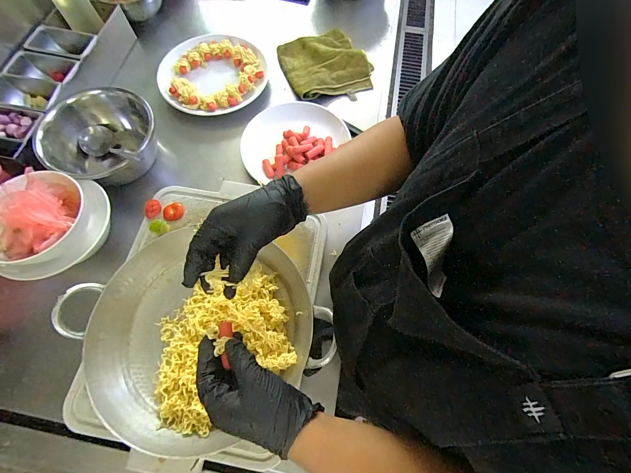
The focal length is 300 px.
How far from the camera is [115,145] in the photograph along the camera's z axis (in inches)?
27.56

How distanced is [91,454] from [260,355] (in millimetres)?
308

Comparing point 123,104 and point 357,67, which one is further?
point 357,67

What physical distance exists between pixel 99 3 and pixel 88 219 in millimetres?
626

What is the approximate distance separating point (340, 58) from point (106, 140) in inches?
23.03

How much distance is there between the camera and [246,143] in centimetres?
66.2

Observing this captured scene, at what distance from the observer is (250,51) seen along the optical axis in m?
0.743

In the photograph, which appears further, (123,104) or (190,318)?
(123,104)

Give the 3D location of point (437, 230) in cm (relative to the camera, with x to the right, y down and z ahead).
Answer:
(9.5, -0.5, 23.2)

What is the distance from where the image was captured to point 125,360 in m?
0.476

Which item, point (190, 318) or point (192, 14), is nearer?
point (190, 318)

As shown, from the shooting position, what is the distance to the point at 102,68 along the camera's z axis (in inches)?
29.54

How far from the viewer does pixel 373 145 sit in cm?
37.6

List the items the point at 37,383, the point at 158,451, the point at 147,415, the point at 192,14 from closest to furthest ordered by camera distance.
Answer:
the point at 158,451
the point at 147,415
the point at 37,383
the point at 192,14

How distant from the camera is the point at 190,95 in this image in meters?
0.694

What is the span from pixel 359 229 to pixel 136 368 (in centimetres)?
44.7

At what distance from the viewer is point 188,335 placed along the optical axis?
47.2cm

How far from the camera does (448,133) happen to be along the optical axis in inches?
11.53

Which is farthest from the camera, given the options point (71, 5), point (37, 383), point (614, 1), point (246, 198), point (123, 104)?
point (71, 5)

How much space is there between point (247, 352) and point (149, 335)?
0.959 ft

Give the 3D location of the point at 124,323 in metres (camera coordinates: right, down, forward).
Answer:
(-0.311, 0.141, 0.487)

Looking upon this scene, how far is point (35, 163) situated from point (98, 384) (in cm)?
45.3

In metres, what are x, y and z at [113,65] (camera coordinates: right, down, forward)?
(-0.518, -0.440, 0.767)
